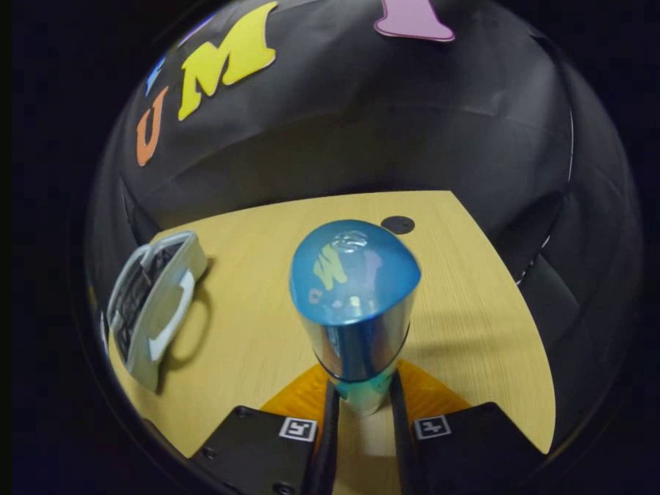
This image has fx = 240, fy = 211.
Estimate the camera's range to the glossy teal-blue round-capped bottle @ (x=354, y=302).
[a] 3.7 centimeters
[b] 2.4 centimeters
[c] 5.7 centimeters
c
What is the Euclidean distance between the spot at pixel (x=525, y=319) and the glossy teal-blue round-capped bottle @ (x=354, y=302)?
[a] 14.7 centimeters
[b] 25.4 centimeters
b
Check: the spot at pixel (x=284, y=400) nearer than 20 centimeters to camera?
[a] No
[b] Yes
b
